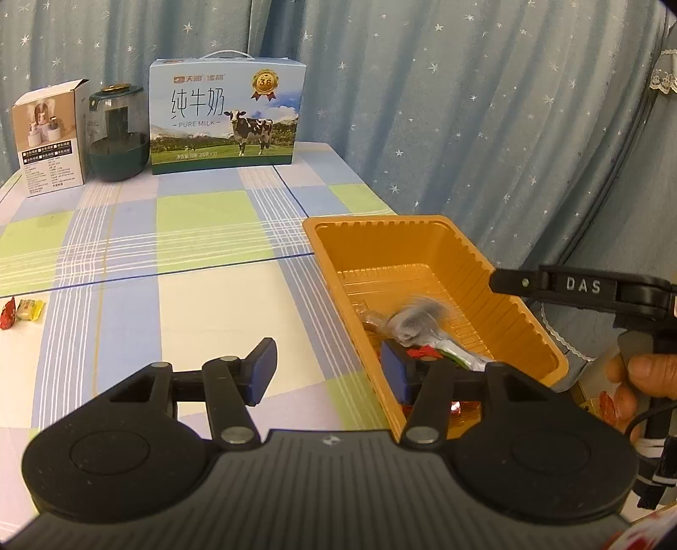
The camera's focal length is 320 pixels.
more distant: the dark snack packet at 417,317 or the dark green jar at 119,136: dark green jar
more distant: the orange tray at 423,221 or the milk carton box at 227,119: milk carton box
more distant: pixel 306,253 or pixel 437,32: pixel 437,32
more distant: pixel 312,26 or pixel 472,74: pixel 472,74
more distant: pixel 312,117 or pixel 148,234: pixel 312,117
